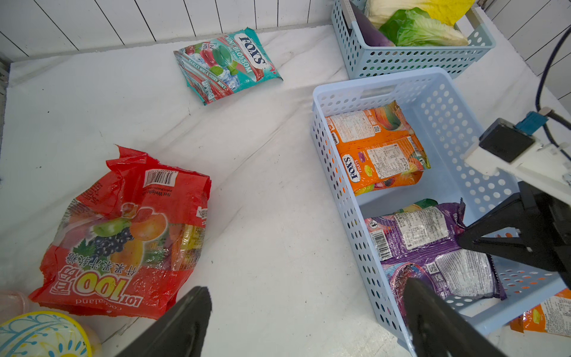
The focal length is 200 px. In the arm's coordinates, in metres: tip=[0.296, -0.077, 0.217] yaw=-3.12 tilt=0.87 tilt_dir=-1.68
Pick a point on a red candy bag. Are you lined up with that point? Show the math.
Red candy bag: pixel (123, 234)
Going straight down, the gripper lands at: (274, 275)
Error right in the image ~ -0.165 m
Error up in the image ~ 0.040 m
Image right, in the arm's axes = (cos(yaw), sin(yaw)) = (cos(-3.12), sin(-3.12)) = (-1.000, -0.022)
Image up, in the arm's axes = (-sin(yaw), cos(yaw)) = (0.022, -1.000)
Move = error right * image right + error up * image up = -0.165 * (-1.000, -0.022) + 0.040 * (0.022, -1.000) = (0.166, -0.036) m
Goal = tip + move = (0.296, -0.077) + (0.166, -0.036) = (0.462, -0.113) m
Length of the move = sqrt(0.166**2 + (-0.036)**2) = 0.170 m
Lined up (within 0.02 m)? 0.170 >= 0.02, so no
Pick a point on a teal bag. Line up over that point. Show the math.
Teal bag: pixel (225, 62)
Going straight down, the gripper lands at: (274, 275)
Error right in the image ~ -0.101 m
Error up in the image ~ 0.328 m
Image right, in the arm's axes = (cos(yaw), sin(yaw)) = (cos(-3.12), sin(-3.12)) = (-1.000, -0.022)
Image up, in the arm's axes = (-sin(yaw), cos(yaw)) = (0.022, -1.000)
Move = error right * image right + error up * image up = -0.101 * (-1.000, -0.022) + 0.328 * (0.022, -1.000) = (0.108, -0.326) m
Goal = tip + move = (0.296, -0.077) + (0.108, -0.326) = (0.404, -0.403) m
Length of the move = sqrt(0.108**2 + (-0.326)**2) = 0.343 m
Lined up before moving (within 0.02 m)? 0.343 >= 0.02, so no
